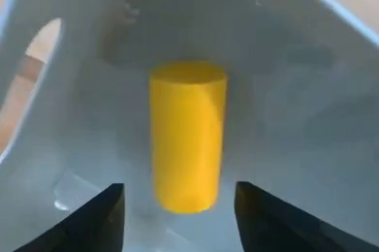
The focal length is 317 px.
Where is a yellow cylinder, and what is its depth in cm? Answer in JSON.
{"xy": [187, 136], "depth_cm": 12.6}
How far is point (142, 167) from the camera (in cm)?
17.0
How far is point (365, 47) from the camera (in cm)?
12.5
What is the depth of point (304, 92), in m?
0.14
